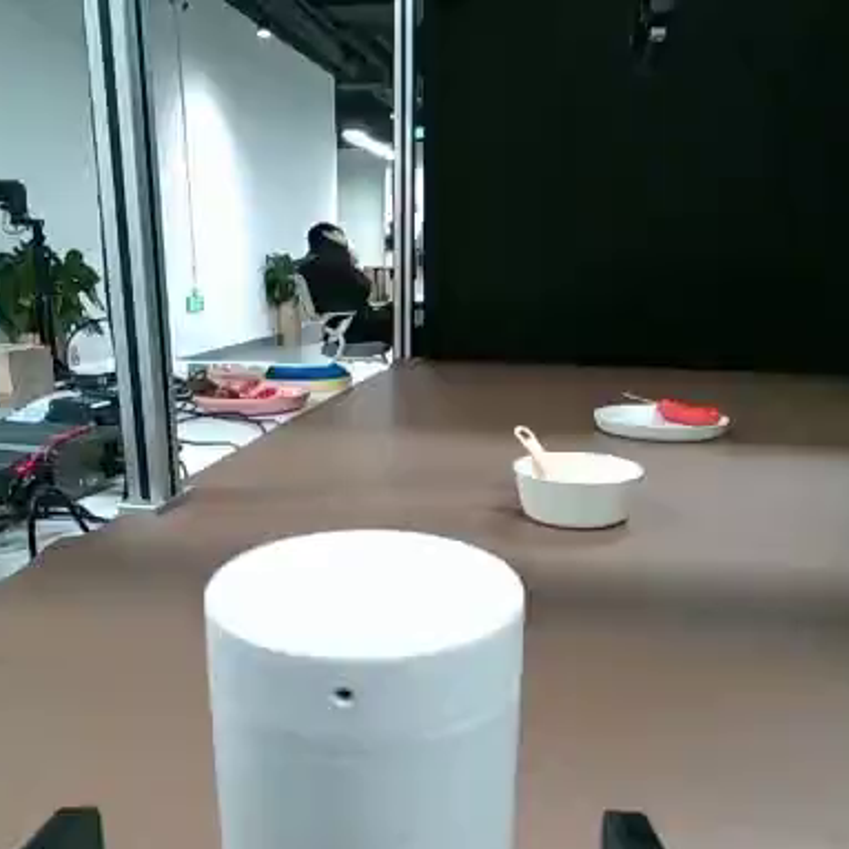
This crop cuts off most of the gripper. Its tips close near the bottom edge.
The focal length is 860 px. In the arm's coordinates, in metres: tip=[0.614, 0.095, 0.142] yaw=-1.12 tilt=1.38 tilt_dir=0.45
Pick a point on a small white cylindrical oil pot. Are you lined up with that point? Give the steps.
Small white cylindrical oil pot: pixel (366, 801)
Spot straight below the gripper: (357, 823)
Error right in the image ≈ 0.002 m
Error up in the image ≈ -0.011 m (measured in the arm's xy plane; from this camera angle, the point appears above the landing spot)
Image right, in the arm's axes = (cos(yaw), sin(yaw)) = (cos(-1.12), sin(-1.12)) = (0.436, -0.900)
Image up, in the arm's axes = (-sin(yaw), cos(yaw)) = (0.900, 0.436)
Move = error right × image right + error up × image up = 0.002 × (0.436, -0.900) + (-0.011) × (0.900, 0.436) = (-0.009, -0.007) m
Target = tip + move = (0.614, 0.095) + (-0.009, -0.007) = (0.605, 0.088) m
Distance to move = √((-0.009)² + (-0.007)²) = 0.011 m
Lined up (within 0.02 m)? 0.011 < 0.02, so yes
